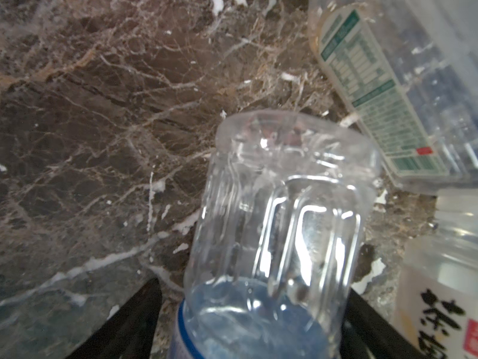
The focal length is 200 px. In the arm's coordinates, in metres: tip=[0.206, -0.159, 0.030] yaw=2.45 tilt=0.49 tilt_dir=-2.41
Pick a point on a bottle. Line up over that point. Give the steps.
Bottle: pixel (465, 313)
Spot straight below the gripper: (238, 268)
Offset right in the image ≈ 0.087 m
Offset up in the image ≈ -0.002 m
Image right, in the arm's axes = (cos(yaw), sin(yaw)) = (cos(2.45), sin(2.45)) = (-0.770, 0.638)
Image up, in the arm's axes = (-sin(yaw), cos(yaw)) = (-0.638, -0.770)
Move = offset right * image right + offset up * image up = 0.087 * (-0.770, 0.638) + (-0.002) * (-0.638, -0.770) = (-0.066, 0.057) m
Goal = tip + move = (0.206, -0.159) + (-0.066, 0.057) = (0.140, -0.102) m
Distance to move = sqrt((-0.066)^2 + 0.057^2) = 0.087 m
Lined up to begin with (within 0.02 m)? 0.087 >= 0.02, so no
